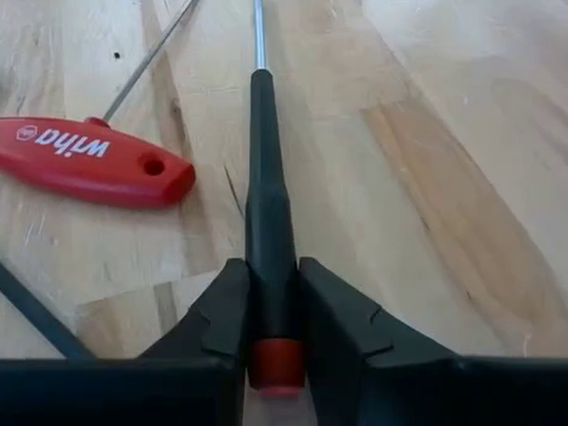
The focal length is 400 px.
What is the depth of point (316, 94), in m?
0.149
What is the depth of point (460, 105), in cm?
14.4
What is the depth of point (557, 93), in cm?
14.5
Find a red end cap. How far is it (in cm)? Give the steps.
Position in the image: (276, 371)
Opposite edges: (277, 338), (277, 396)
Size in the image = 396 - 338 = 58 px
Actual size: about 1.3 cm
Depth = focal length * actual size / size in the image = 400 * 1.3 / 58 = 9.0 cm
